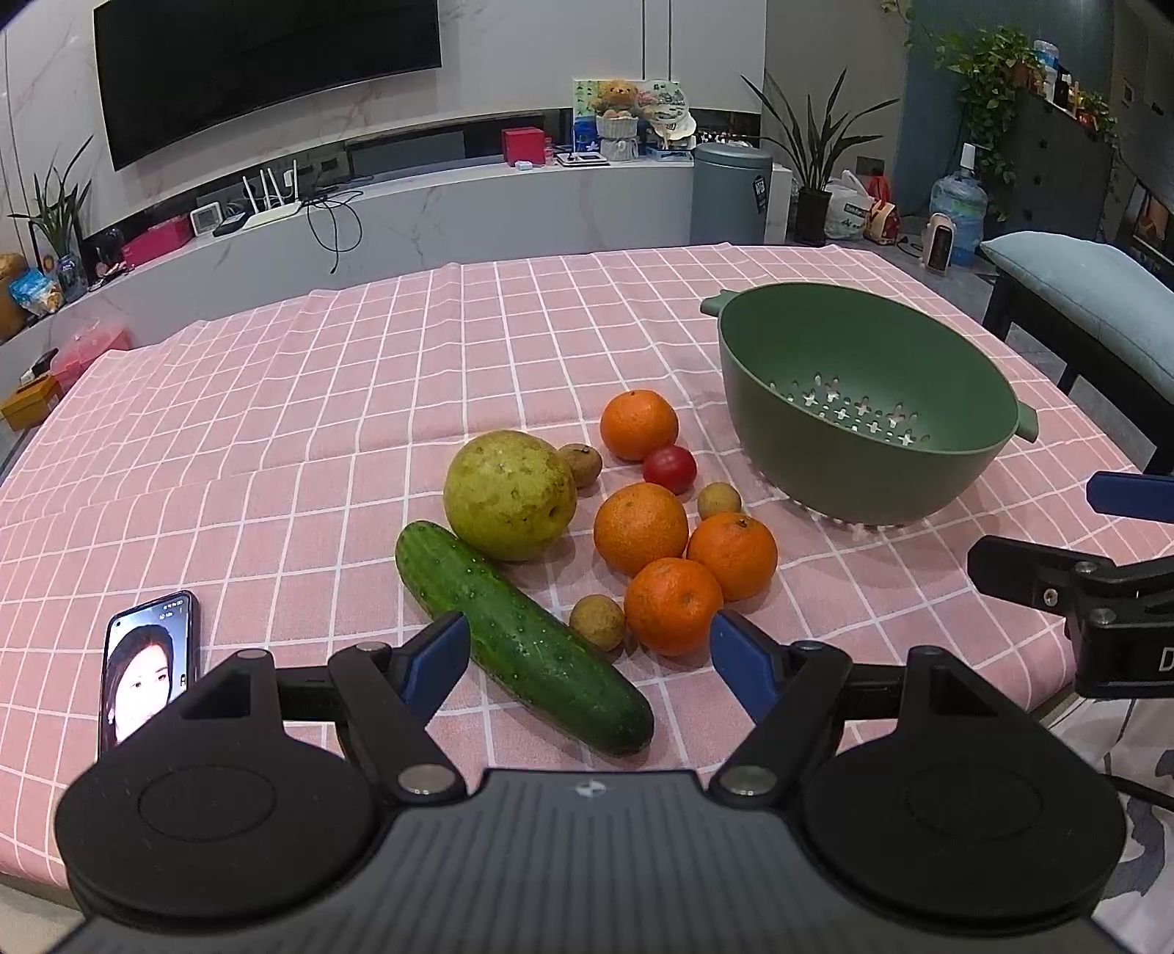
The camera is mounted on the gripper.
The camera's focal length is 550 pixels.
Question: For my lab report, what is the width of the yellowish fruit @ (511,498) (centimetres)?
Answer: 6.3 centimetres

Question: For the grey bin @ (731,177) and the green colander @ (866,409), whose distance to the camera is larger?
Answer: the grey bin

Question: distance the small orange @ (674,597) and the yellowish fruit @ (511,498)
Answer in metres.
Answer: 0.084 metres

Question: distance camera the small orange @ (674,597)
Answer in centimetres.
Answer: 22.4 centimetres

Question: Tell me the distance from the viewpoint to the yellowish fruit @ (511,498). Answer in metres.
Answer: 0.244 metres

